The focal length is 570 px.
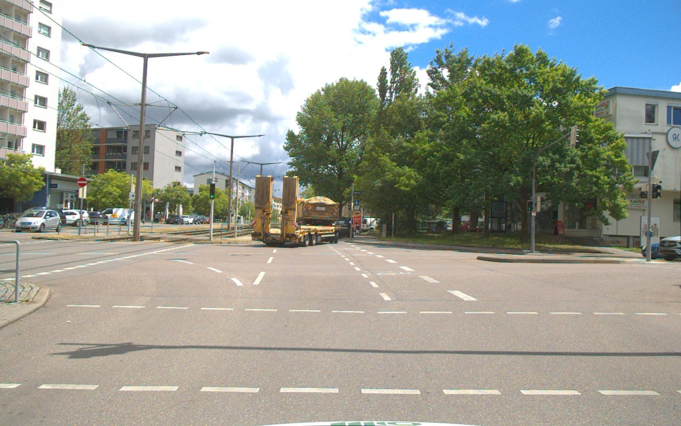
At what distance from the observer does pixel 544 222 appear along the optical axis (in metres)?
50.2

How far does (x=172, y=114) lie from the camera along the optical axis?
30.9m

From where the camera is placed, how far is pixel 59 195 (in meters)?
68.4

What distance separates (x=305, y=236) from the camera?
1221 inches

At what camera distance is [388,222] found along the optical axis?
47.9 metres

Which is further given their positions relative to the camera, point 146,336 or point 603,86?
point 603,86

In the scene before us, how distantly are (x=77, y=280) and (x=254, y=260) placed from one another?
24.4 ft

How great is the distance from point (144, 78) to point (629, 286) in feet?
85.5

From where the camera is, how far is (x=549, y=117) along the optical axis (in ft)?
110

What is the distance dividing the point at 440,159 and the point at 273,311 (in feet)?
110

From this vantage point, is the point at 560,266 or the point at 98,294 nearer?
the point at 98,294

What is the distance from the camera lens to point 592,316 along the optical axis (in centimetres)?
880

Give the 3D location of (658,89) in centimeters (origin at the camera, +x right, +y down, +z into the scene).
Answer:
(2205, -805, 4043)

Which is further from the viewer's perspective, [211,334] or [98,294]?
[98,294]

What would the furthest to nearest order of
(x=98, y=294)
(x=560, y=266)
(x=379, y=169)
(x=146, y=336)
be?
1. (x=379, y=169)
2. (x=560, y=266)
3. (x=98, y=294)
4. (x=146, y=336)

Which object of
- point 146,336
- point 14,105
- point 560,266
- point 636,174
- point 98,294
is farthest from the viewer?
point 14,105

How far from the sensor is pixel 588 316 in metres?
8.81

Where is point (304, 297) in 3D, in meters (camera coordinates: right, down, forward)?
(-0.77, 1.55, 10.61)

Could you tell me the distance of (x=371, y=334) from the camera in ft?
24.4

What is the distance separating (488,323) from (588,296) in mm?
3953

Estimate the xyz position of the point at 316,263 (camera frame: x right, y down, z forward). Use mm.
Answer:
(-940, 1658, 18313)

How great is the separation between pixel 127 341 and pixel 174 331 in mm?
671

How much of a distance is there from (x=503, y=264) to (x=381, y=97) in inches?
2403
